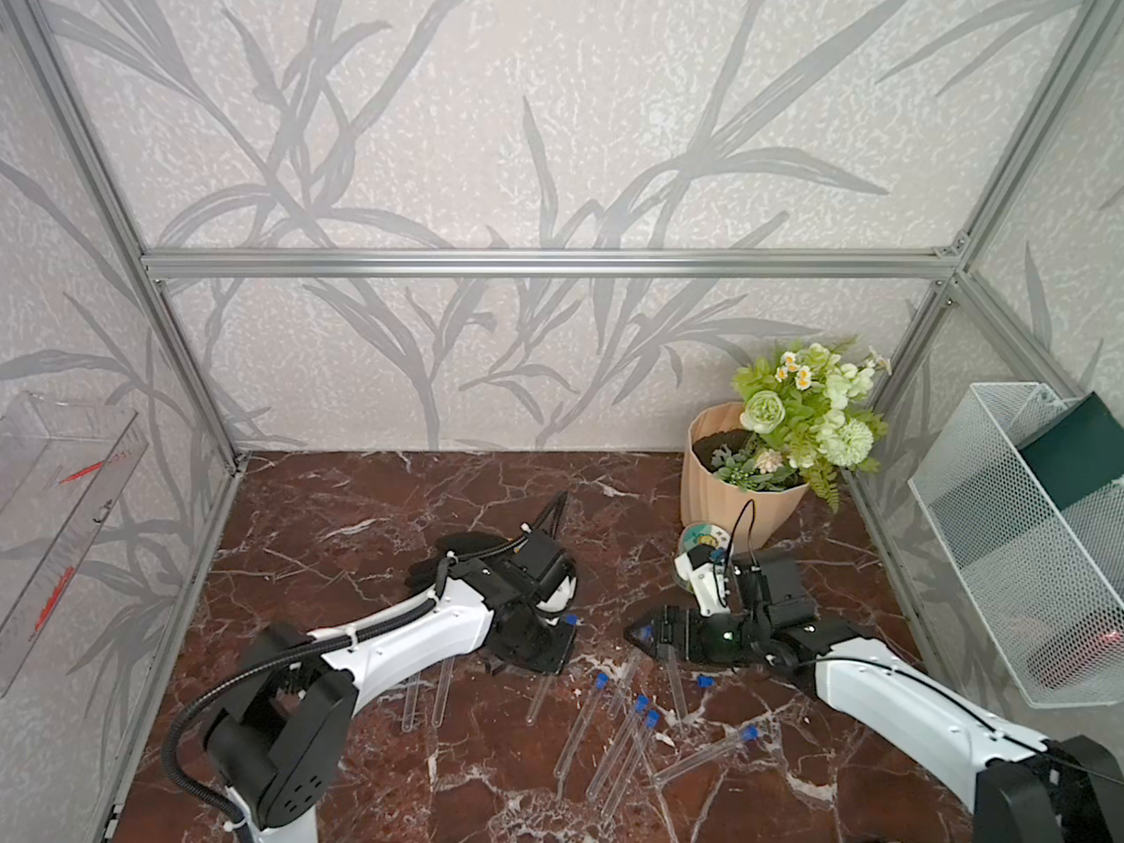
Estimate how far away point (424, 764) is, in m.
0.869
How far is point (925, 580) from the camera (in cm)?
108.9
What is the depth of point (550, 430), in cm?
124.3
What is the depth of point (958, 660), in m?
1.003
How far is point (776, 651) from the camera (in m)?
0.649
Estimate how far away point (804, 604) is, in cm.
69.1
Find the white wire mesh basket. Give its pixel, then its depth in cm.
(978, 485), 104.6 cm
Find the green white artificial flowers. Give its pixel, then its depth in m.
(796, 437), 0.882 m
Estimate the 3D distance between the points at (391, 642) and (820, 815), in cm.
63.3
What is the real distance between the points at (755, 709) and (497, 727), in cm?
36.2
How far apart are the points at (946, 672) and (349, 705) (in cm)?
94.9
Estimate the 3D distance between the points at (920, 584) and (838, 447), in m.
0.397
